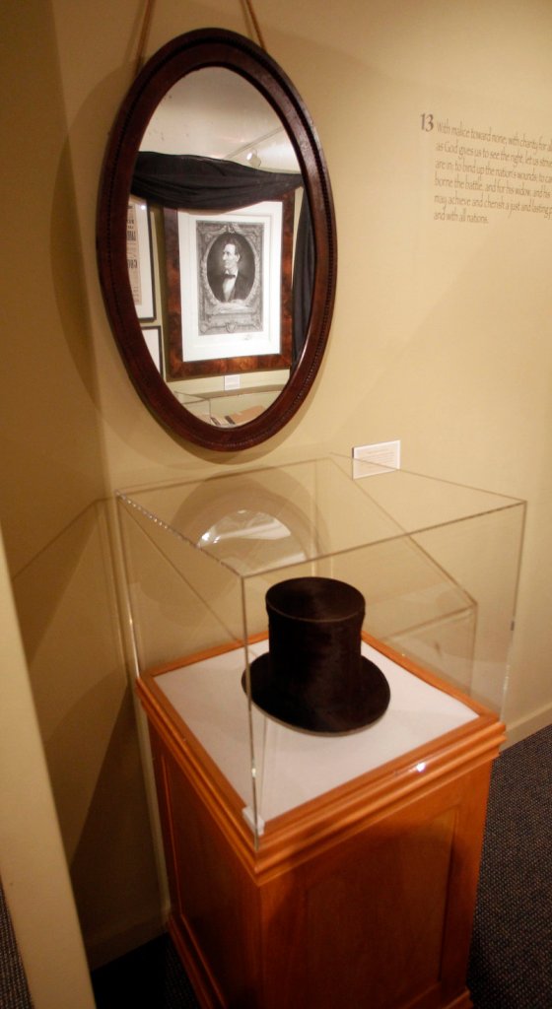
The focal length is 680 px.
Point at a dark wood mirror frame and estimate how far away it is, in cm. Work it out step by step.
Position in the image: (115, 228)
Opposite edges: (206, 29), (218, 449)
Size in the image = √((218 - 206)² + (449 - 29)²) = 420 px
True size ≈ 77.9 cm
Distance = focal length · true size / size in the image = 680 · 77.9 / 420 = 126.1 cm
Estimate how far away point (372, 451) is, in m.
1.664
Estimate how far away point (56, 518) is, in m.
1.280
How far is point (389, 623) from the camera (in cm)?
154.5
